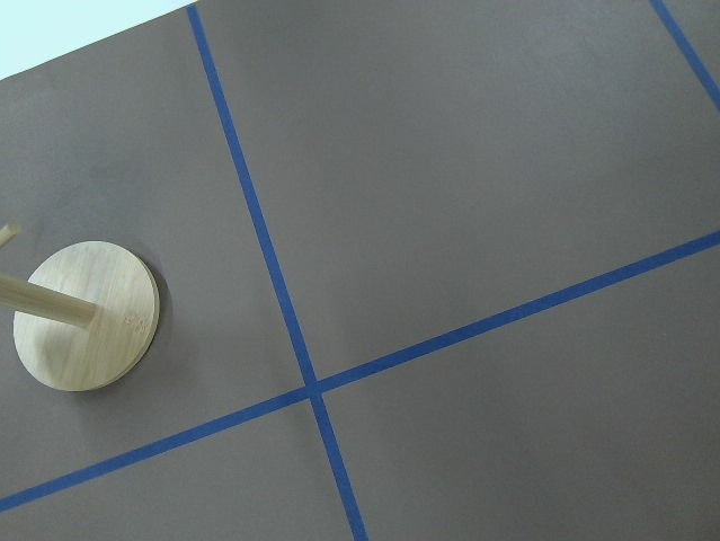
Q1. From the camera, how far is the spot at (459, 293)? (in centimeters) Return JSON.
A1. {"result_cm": 42.1}

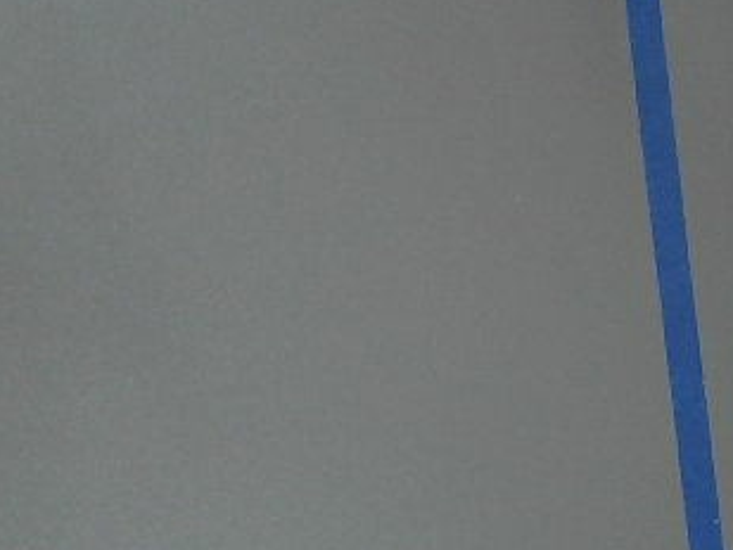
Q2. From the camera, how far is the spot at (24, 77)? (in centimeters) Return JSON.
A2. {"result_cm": 35.5}

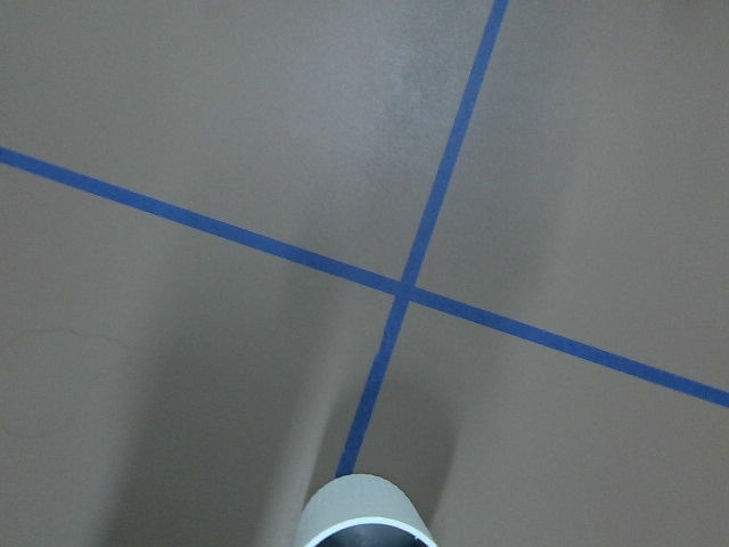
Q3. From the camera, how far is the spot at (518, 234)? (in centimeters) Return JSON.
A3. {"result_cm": 35.8}

